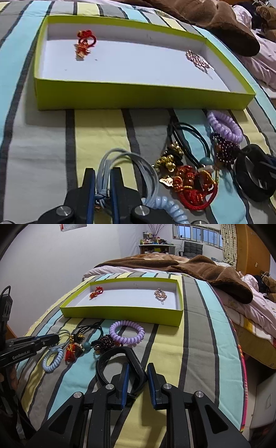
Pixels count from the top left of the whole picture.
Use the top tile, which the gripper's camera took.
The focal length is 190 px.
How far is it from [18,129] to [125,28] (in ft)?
0.701

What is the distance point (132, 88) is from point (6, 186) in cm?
12.4

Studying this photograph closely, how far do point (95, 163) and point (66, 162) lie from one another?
0.021 m

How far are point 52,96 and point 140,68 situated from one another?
127mm

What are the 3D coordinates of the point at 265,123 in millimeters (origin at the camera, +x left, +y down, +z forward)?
(-210, 14, 260)

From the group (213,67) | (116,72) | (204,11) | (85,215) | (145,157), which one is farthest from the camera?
(204,11)

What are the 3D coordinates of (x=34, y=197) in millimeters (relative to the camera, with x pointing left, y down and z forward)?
(65, 56, 102)

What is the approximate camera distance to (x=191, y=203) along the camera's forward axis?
5.14 inches

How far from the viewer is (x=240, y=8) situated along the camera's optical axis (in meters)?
0.981

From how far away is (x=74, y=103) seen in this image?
0.155 metres

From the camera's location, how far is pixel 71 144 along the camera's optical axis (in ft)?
0.451

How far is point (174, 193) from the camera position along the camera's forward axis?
0.137m

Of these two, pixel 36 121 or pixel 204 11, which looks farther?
pixel 204 11

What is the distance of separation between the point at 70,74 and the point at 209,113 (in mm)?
159

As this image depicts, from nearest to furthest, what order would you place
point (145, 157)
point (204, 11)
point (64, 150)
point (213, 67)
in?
1. point (64, 150)
2. point (145, 157)
3. point (213, 67)
4. point (204, 11)

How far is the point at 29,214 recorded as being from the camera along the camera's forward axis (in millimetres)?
93

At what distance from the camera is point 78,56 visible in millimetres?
216

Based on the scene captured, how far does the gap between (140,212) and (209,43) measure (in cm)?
32.8

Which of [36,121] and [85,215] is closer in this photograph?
[85,215]

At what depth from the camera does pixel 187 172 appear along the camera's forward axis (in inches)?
5.70

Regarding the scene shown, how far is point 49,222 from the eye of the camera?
5.9cm

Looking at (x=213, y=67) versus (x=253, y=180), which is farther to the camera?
(x=213, y=67)

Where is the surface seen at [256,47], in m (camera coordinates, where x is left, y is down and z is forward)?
(-0.448, -0.237, 0.575)
